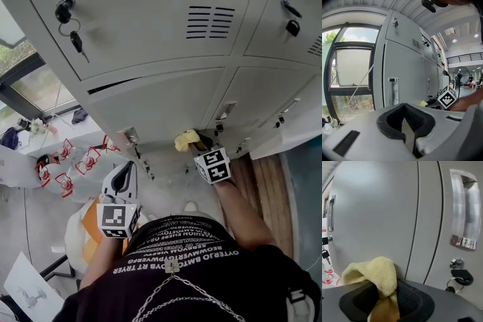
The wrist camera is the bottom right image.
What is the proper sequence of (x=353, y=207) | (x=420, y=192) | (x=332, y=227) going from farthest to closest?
(x=332, y=227), (x=353, y=207), (x=420, y=192)

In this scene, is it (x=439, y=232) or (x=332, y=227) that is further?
(x=332, y=227)

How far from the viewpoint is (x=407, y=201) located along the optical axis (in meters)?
0.082

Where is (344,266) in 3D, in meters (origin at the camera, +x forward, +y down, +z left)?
(0.125, 0.065, 0.149)

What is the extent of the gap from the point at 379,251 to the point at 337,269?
0.192m

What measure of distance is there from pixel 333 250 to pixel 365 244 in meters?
0.138

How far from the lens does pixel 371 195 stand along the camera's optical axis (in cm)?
9.1

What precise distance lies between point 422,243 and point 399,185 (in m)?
0.087

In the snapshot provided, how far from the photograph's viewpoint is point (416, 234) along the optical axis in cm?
8.5

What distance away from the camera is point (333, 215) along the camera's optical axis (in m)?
0.116

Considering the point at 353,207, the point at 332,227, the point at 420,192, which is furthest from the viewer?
the point at 332,227

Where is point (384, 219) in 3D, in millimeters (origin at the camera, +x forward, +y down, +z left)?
(92, -32, 25)

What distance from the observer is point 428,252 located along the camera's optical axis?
0.084 metres

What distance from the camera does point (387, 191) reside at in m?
0.085

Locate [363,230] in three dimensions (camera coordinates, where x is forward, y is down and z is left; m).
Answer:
(0.102, -0.021, 0.067)

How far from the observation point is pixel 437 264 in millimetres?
82

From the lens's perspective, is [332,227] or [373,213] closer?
[373,213]

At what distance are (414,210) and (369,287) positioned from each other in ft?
0.366

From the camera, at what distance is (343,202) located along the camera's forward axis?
10.6 cm

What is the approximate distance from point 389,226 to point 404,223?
0.020 m

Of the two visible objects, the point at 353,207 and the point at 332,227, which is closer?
the point at 353,207

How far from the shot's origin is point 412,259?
89 mm

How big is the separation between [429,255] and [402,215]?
6.1 cm
